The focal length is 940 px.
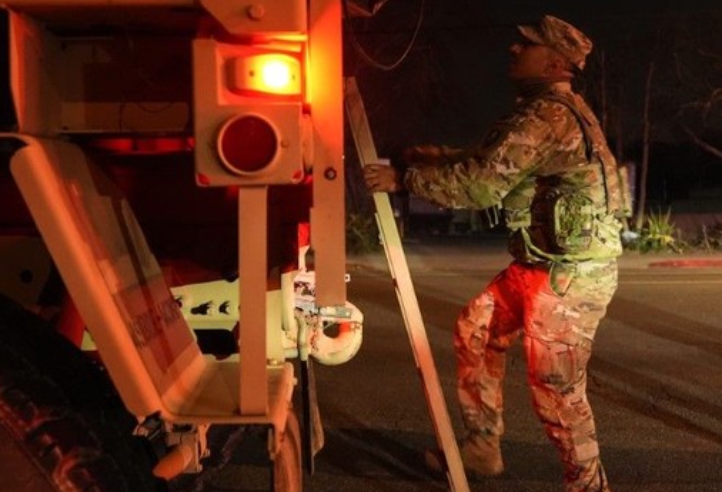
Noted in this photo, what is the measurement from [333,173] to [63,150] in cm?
63

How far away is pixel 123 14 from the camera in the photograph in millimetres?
2018

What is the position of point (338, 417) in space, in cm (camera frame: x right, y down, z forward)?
(-14, 106, 584)

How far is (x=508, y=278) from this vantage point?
13.8ft

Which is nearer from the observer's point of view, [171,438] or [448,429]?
[171,438]

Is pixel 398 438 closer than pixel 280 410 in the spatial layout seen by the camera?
No

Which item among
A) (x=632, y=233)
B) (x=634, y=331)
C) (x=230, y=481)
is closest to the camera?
(x=230, y=481)

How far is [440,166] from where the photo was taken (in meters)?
3.59

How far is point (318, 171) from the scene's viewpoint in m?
2.29

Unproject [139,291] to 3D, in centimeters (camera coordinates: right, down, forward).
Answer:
(-52, 11, 220)

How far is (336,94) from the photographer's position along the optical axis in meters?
2.27

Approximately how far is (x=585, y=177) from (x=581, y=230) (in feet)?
0.70

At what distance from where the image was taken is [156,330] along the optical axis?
7.23ft

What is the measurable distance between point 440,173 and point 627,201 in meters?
0.88

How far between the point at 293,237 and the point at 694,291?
34.4 feet

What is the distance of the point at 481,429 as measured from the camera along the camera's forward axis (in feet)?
14.5

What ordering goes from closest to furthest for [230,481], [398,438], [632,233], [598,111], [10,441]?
[10,441]
[230,481]
[398,438]
[632,233]
[598,111]

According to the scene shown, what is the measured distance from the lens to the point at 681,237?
23.1 metres

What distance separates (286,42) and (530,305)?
2.15 m

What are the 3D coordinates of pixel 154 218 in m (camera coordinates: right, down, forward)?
(-0.70, -0.09, 3.17)

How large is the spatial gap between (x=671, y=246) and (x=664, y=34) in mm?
10503

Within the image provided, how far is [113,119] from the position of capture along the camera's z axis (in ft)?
7.40
